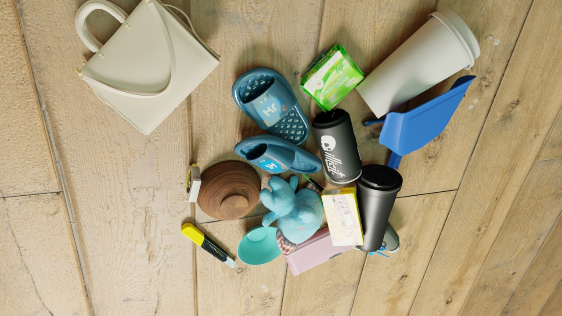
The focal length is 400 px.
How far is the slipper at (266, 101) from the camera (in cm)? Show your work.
Opposite edges: (241, 74), (306, 140)
Actual size across the view: about 18.1 cm
Size in pixels = sqrt((306 - 241)^2 + (140 - 74)^2) = 93 px
Depth = focal length * actual size / size in pixels = 400 * 18.1 / 93 = 77.8 cm
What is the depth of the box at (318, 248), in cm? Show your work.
Opposite edges: (292, 275), (353, 246)
Actual size across the view: about 17.9 cm
Size in pixels = sqrt((353 - 292)^2 + (275 - 246)^2) = 68 px
Depth = focal length * actual size / size in pixels = 400 * 17.9 / 68 = 105.3 cm
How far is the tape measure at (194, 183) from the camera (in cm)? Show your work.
Opposite edges: (193, 163), (193, 202)
Actual size across the view: about 7.9 cm
Size in pixels = 202 - 163 = 39 px
Depth = focal length * actual size / size in pixels = 400 * 7.9 / 39 = 81.0 cm
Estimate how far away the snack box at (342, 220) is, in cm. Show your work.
Opposite edges: (337, 189), (347, 246)
Actual size across the view: about 13.5 cm
Size in pixels = sqrt((347 - 337)^2 + (246 - 189)^2) = 58 px
Depth = focal length * actual size / size in pixels = 400 * 13.5 / 58 = 93.1 cm
